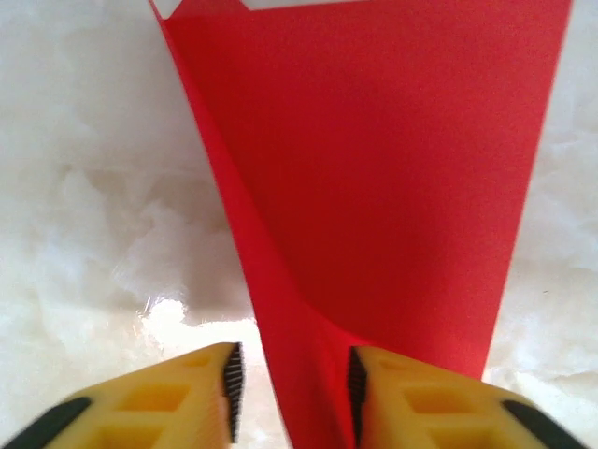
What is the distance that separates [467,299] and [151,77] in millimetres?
108

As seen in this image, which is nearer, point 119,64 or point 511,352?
point 119,64

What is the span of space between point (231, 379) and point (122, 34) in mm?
85

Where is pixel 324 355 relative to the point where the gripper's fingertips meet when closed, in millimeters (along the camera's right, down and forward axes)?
(9, 4, 15)

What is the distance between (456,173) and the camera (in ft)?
0.327

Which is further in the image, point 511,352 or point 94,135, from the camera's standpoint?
point 511,352

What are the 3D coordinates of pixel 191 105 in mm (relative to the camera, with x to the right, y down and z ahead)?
(-26, -31, 93)

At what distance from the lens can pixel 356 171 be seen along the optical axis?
9.8 centimetres

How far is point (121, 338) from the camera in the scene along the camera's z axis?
10.9 centimetres

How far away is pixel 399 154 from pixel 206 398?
7.4 centimetres

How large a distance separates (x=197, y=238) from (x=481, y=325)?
0.296 feet

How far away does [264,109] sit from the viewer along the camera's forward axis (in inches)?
3.65

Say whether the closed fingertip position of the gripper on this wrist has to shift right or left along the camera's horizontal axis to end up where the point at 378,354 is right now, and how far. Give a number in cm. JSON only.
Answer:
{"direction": "right", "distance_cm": 1.9}

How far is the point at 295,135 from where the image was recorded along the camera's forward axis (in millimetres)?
95

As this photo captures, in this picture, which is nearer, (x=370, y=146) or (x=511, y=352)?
(x=370, y=146)

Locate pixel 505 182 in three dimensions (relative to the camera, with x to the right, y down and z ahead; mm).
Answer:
(59, -13, 102)

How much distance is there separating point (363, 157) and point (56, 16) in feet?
0.268

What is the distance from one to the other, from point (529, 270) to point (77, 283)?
0.441 feet

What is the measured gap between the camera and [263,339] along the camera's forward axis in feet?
0.365

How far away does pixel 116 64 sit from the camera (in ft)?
0.293

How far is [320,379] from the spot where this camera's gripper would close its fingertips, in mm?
18

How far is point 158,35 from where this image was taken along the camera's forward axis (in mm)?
88

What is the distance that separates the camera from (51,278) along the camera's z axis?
103 millimetres

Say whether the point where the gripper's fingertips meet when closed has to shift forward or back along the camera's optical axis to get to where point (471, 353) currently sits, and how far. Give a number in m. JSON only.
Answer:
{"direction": "forward", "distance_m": 0.022}

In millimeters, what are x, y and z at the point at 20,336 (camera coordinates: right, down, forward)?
(-81, 32, 107)
